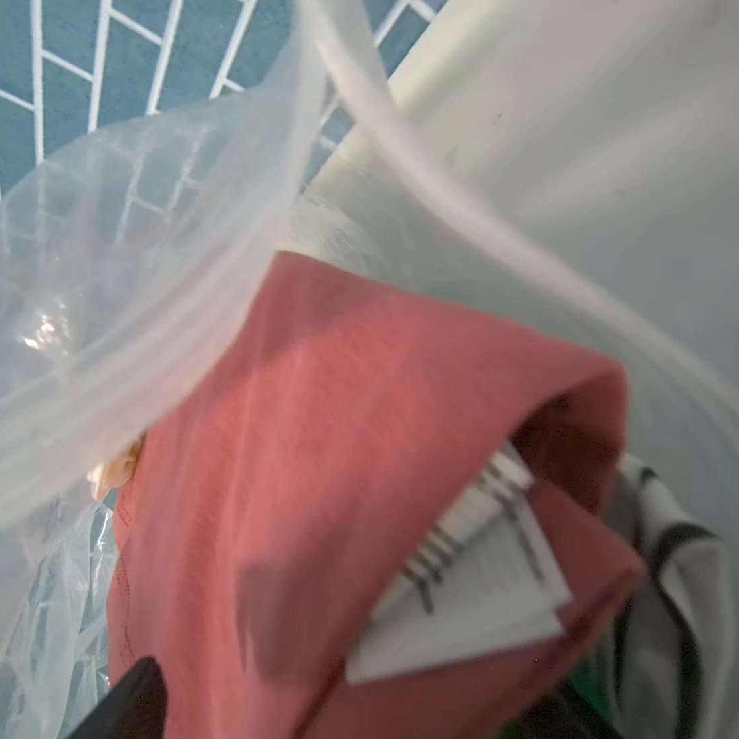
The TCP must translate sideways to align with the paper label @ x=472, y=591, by 2 centimeters right.
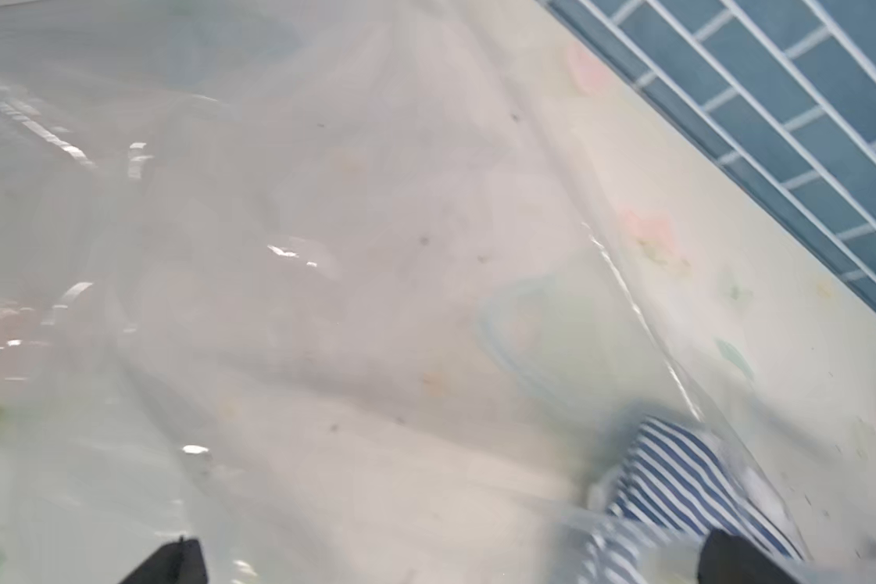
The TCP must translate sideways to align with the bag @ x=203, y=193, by 13 centimeters left.
